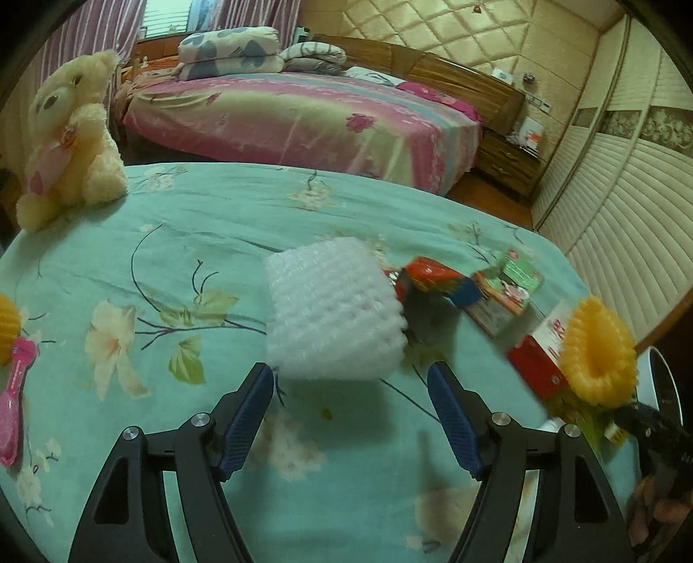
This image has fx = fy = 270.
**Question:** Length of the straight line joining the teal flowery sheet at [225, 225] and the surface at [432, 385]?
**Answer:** Straight line: 174 mm.

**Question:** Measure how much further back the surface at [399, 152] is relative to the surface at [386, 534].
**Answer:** 358 mm more distance.

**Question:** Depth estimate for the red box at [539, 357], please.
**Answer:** Roughly 139 mm from the viewpoint.

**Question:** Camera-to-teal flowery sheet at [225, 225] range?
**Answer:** Depth: 182 mm.

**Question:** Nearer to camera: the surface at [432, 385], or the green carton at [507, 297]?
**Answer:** The surface at [432, 385] is nearer.

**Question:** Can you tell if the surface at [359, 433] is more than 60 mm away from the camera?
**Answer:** Yes

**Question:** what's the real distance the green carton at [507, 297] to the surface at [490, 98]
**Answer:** approx 1950 mm

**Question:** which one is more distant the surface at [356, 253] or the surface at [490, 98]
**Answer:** Probably the surface at [490, 98].

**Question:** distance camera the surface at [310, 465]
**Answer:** About 102 mm.

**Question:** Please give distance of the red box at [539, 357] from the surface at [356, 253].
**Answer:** 129 mm

